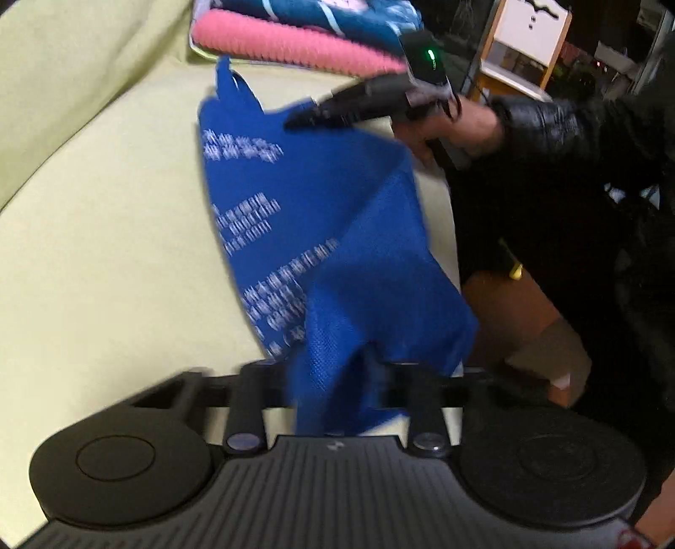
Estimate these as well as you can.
less depth (the spot at (x=160, y=374) vs the spot at (x=198, y=178)) - the spot at (x=160, y=374)
camera-to-spot at (x=132, y=386) distance - 19 cm
depth of the spot at (x=437, y=85) - 25 cm
viewer distance to the spot at (x=578, y=145) - 28 cm
farther one between the spot at (x=326, y=130) and the spot at (x=516, y=452) - the spot at (x=326, y=130)
measured distance the spot at (x=160, y=374) to the spot at (x=516, y=452) - 23 cm
